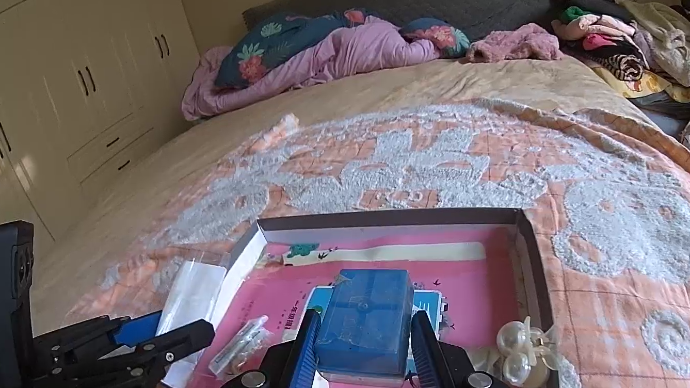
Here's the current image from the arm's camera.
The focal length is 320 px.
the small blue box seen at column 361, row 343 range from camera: 10 centimetres.
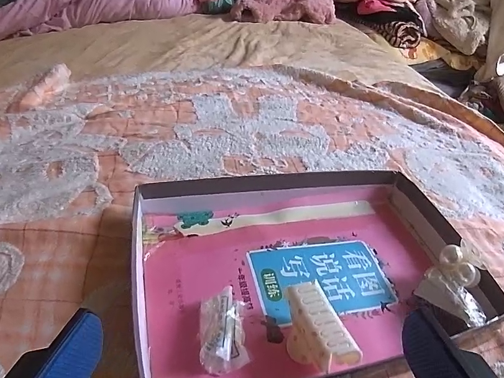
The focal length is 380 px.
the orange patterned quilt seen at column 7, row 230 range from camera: 32 centimetres.
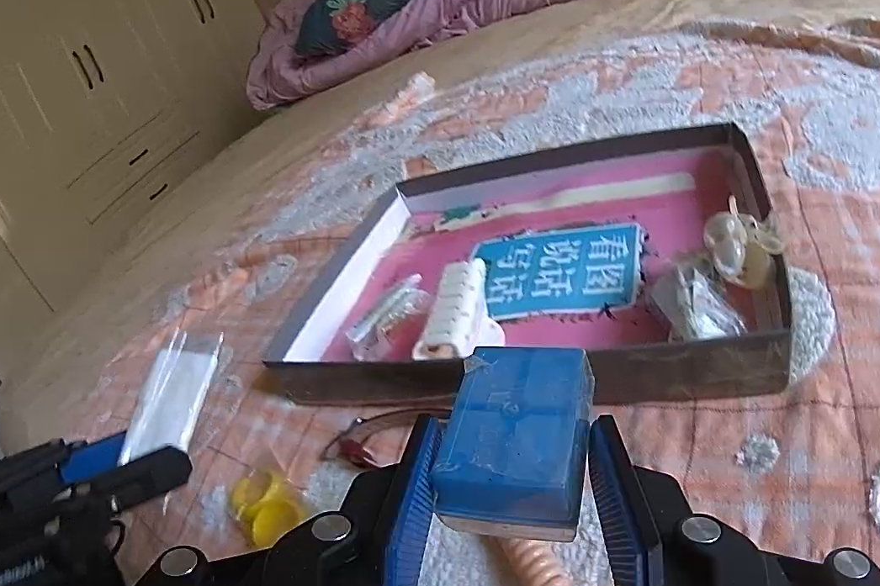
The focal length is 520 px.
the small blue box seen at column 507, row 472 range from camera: 10 centimetres.
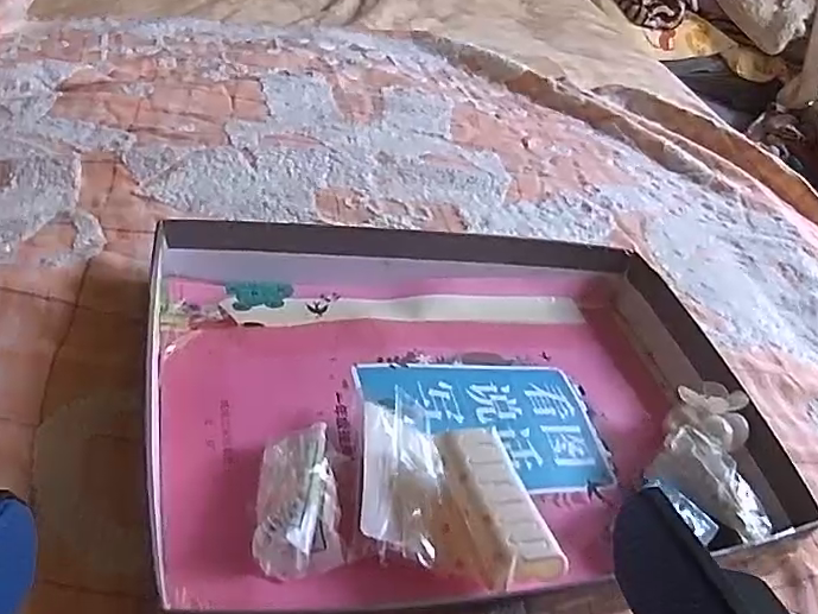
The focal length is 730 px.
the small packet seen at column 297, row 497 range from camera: 27 centimetres.
